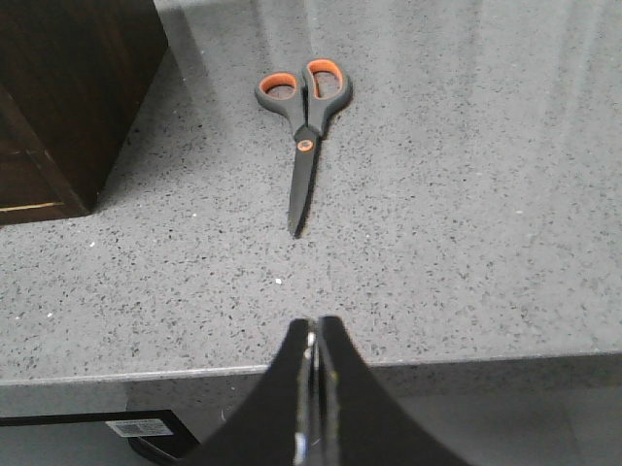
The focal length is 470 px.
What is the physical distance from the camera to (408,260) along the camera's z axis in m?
0.269

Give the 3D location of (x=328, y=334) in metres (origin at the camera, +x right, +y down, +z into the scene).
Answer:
(0.003, 0.024, 0.101)

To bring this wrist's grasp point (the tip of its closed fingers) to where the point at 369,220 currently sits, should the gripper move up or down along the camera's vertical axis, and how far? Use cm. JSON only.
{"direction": "up", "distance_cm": 3.3}

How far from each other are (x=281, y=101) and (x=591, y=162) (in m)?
0.224

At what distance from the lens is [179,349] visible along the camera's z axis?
9.89 inches

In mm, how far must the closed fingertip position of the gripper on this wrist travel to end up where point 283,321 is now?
139

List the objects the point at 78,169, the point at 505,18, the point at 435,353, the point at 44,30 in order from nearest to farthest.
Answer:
the point at 435,353 → the point at 44,30 → the point at 78,169 → the point at 505,18

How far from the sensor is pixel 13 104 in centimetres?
26.8

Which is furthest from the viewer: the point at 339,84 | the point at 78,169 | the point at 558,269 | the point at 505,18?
the point at 505,18

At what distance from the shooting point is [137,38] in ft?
1.392

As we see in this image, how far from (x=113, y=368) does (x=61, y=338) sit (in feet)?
0.137

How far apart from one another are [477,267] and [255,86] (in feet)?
0.863

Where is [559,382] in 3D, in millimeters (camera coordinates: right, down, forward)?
(120, 79, 235)

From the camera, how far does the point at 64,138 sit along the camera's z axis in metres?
0.311

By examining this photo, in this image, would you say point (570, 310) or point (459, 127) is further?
point (459, 127)

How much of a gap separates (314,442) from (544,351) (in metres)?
0.169

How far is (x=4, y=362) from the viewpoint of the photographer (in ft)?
0.857

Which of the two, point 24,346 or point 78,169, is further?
point 78,169

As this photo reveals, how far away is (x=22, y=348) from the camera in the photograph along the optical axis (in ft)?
0.872

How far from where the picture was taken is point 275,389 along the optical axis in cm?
8.1

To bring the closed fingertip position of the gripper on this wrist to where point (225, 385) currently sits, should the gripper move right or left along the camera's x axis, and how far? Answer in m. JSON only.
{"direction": "left", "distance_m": 0.046}

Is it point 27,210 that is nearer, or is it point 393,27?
point 27,210

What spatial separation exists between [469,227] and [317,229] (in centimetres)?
9.1

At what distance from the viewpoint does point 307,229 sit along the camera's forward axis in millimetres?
296

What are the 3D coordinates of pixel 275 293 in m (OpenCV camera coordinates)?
(-0.022, 0.040, 0.267)

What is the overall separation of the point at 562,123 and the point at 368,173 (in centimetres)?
13.8

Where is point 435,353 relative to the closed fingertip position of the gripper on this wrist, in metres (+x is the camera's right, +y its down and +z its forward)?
(0.057, 0.031, 0.111)
